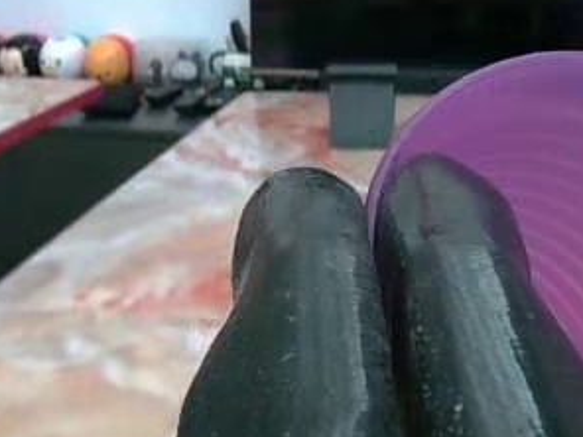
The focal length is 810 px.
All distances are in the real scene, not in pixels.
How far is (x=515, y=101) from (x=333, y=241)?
55mm

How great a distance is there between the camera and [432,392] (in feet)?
0.211

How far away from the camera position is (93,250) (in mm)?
578

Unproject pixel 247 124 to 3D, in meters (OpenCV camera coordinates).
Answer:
(-0.049, -0.104, 0.882)

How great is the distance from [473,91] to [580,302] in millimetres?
47

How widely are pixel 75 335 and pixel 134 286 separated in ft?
0.212

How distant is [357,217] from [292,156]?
27.00 inches

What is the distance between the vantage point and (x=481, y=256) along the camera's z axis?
0.075 metres

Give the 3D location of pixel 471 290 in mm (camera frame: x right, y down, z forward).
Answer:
(16, 6, 70)

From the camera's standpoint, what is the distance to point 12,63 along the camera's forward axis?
178.4 cm

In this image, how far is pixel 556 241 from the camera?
138 millimetres

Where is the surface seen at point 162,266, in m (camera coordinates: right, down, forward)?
(-0.087, 0.033, 0.549)

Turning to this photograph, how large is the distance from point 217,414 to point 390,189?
0.042 metres

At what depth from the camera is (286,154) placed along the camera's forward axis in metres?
0.779

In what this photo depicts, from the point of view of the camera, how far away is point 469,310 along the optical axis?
2.69 inches

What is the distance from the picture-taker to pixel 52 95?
3.363 ft

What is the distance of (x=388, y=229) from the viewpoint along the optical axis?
3.53 inches
